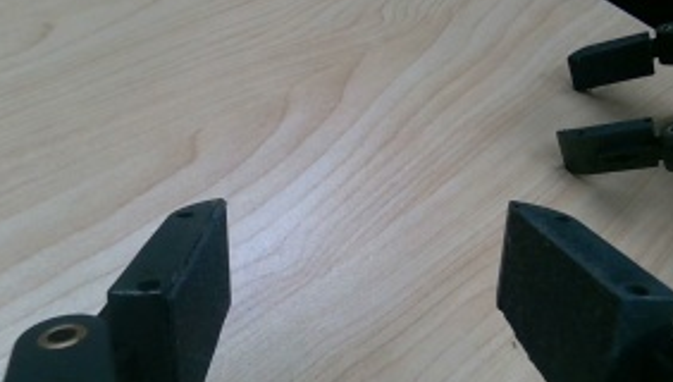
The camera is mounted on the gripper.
Pixel (227,39) and pixel (58,275): which one is nearer to the camera? Answer in a sentence. Pixel (227,39) and pixel (58,275) differ in depth, and the closer of them is pixel (58,275).
Which of pixel (173,364) and pixel (347,108) is the camera farther from? Answer in a sentence. From the camera's viewpoint, the farther of pixel (173,364) and pixel (347,108) is pixel (347,108).
depth check: pixel (643,96) vs pixel (378,316), which is farther
Answer in a sentence. Comparing pixel (643,96) with pixel (378,316), the object at greater depth is pixel (643,96).
From this vantage point, how far off is pixel (244,306), in inches? Answer in a sentence. The camera's distance to pixel (244,306) comes out to 6.9in.
